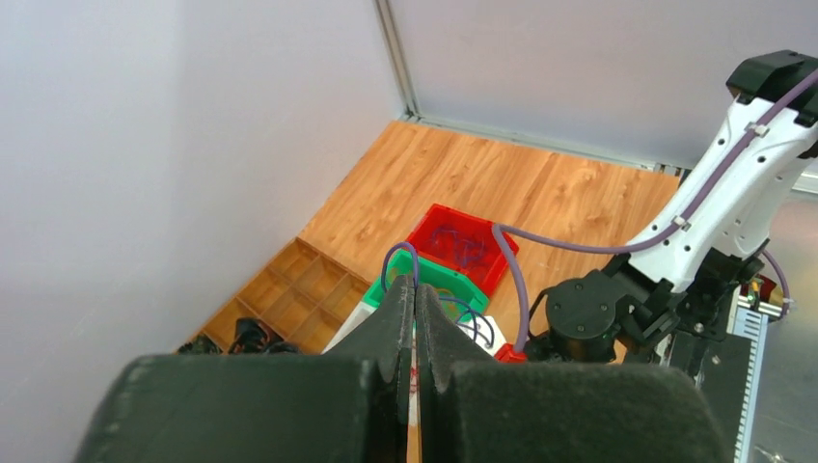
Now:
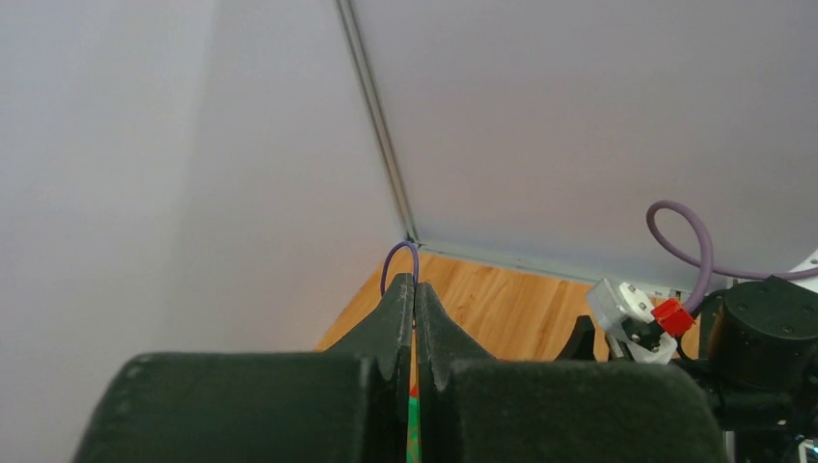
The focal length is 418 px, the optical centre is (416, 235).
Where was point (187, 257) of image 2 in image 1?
[191, 116]
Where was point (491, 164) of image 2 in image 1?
[491, 30]
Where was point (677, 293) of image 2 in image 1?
[661, 167]
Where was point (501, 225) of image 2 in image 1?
[498, 97]
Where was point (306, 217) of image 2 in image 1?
[303, 83]
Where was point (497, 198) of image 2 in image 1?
[495, 67]
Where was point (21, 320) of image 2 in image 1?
[53, 166]
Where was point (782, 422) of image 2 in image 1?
moved
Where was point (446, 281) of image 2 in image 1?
[441, 152]
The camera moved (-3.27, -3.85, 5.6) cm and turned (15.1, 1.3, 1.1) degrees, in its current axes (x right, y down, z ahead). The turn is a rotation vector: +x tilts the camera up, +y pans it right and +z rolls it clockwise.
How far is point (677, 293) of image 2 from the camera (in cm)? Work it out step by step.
In image 1: (661, 167)
Lens distortion: small
Corrected for the turn = (661, 167) rotated by (-15.1, -1.3, -1.1) degrees = (646, 274)
Parallax in x = 646 - 677 = -31 px
Pixels from centre = 646 - 416 = 230 px
Depth = (focal length * move right - pixels from centre * move ahead) / parallax = (418 * (-3.27) - 230 * 5.6) / (-31) = (-1366.86 - 1288) / (-31) = -2654.86 / (-31) = 85.6 cm
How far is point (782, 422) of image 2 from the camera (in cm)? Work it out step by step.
In image 1: it moved, so can't triangulate
Depth by eye ≈ 31.3 cm
